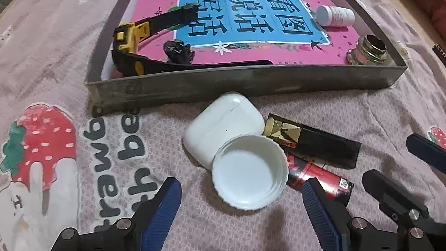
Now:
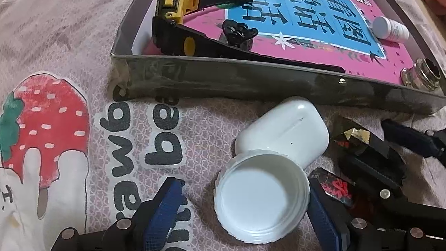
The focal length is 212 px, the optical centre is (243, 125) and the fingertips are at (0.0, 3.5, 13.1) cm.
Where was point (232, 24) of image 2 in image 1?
[171, 44]
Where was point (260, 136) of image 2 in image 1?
[199, 128]
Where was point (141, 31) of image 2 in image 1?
[108, 60]
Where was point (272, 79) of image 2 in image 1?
[207, 81]
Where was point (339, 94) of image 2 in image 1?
[273, 83]
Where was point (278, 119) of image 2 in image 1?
[213, 112]
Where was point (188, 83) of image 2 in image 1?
[145, 96]
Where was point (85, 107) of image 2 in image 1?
[72, 125]
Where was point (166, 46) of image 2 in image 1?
[124, 70]
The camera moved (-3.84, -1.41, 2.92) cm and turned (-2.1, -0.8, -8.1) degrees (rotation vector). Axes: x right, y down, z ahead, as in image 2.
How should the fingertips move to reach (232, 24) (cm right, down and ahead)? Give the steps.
In image 1: (171, 44)
Lens distortion: too large to triangulate
Depth by eye ~ 12.5 cm
Right of the camera ~ -0.7 cm
Down from the camera ~ -6.5 cm
From the fingertips = (right, down, depth) - fingertips = (-0.7, -6.5, 12.5) - (0.0, 3.5, 13.1) = (-0.7, -10.0, -0.6) cm
Would closing now pinch that exact spot? no
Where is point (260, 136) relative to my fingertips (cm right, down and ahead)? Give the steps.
In image 1: (199, 128)
Lens distortion: small
Corrected for the turn = (199, 128) rotated by (2.1, 0.8, 8.1) degrees = (203, 114)
Disparity in x = 203 - 260 = -57 px
Pixels from centre = 203 - 243 = -40 px
Depth = (focal length * move right - pixels from centre * move ahead) / disparity = (212 * (-3.84) - (-40) * 2.92) / (-57) = (-814.08 - (-116.8)) / (-57) = -697.28 / (-57) = 12.2 cm
Right of the camera = (x - centre x) * depth / focal length = (260 - 243) * 12.2 / 212 = 1.0 cm
Down from the camera = (y - centre y) * depth / focal length = (136 - 125) * 12.2 / 212 = 0.6 cm
From the fingertips = (right, down, depth) - fingertips = (1.0, 0.6, 12.2) - (0.0, 3.5, 13.1) = (1.0, -2.9, -0.9) cm
Would closing now pinch that exact spot? no
